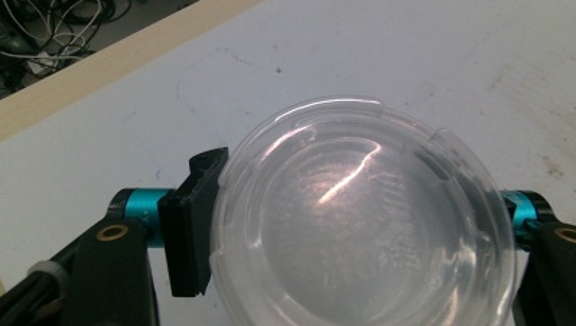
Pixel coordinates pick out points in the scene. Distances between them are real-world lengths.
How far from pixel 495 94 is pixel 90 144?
1.228 ft

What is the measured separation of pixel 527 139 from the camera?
277 millimetres

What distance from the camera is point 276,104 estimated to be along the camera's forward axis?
29.0 centimetres

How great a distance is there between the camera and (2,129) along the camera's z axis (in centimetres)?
28.2

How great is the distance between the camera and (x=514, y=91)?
30.3 centimetres

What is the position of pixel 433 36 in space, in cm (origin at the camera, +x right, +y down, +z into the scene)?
(15.8, -13.7, 33.7)

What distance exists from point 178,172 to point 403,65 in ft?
0.79

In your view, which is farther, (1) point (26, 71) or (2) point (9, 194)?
(1) point (26, 71)

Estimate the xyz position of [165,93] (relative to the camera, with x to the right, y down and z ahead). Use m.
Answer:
(-0.114, -0.065, 0.293)

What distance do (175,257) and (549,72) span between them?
39.7 cm

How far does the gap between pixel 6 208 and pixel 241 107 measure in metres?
0.20

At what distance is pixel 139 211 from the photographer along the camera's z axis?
8.1 cm

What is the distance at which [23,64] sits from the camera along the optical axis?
42.12 inches

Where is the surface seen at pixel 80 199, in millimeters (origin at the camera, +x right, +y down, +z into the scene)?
(-161, 29, 243)

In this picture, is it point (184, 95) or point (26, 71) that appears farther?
point (26, 71)

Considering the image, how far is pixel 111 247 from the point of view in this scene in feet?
0.21

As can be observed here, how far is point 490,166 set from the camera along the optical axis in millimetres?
263

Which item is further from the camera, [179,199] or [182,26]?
[182,26]

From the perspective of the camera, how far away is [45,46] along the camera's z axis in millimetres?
1127

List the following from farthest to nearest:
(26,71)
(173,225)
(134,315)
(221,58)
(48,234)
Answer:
(26,71)
(221,58)
(48,234)
(173,225)
(134,315)

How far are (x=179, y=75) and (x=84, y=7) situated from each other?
1313mm

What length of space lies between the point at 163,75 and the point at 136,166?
98 mm

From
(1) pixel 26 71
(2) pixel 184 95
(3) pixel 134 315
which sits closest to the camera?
(3) pixel 134 315
